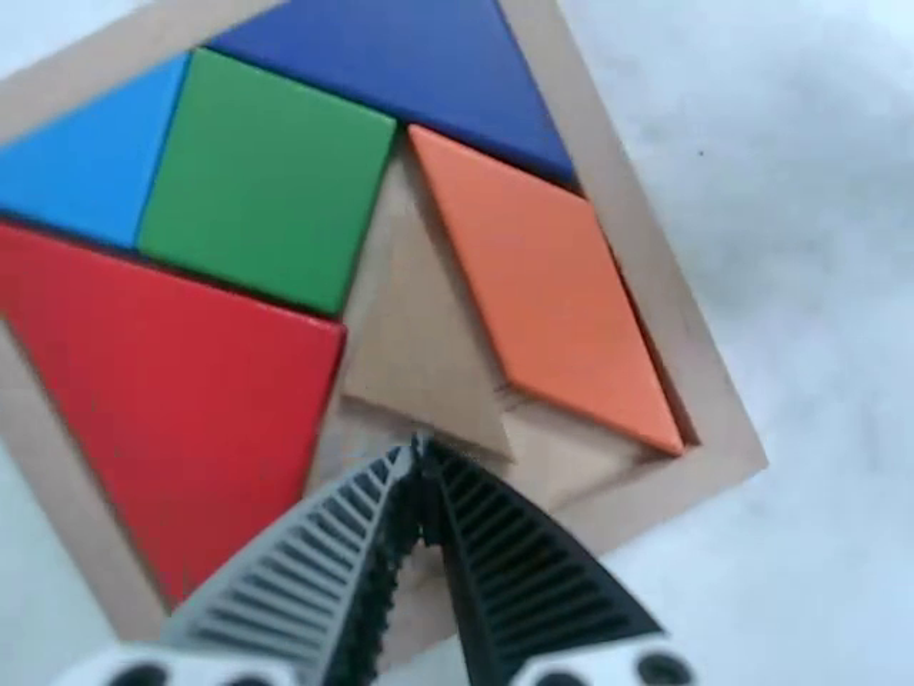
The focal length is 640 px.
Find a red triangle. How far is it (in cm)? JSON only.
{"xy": [173, 415], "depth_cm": 11.8}
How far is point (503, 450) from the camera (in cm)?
12.2
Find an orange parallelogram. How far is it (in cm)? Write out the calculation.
Pixel: (550, 306)
Edge pixels: (481, 317), (614, 262)
Span in pixels = sqrt((614 - 481)^2 + (317 - 262)^2) = 144 px
Real span ≈ 2.7 cm
Depth = focal length * real span / span in pixels = 640 * 2.7 / 144 = 12.0 cm
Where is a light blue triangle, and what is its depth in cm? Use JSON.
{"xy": [72, 159], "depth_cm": 11.0}
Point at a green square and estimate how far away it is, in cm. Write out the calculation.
Pixel: (264, 177)
Edge pixels: (162, 150), (369, 215)
Span in pixels = sqrt((369 - 162)^2 + (215 - 150)^2) = 217 px
Real span ≈ 3.7 cm
Depth = focal length * real span / span in pixels = 640 * 3.7 / 217 = 10.9 cm
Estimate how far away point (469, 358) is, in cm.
12.0
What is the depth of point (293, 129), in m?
0.112
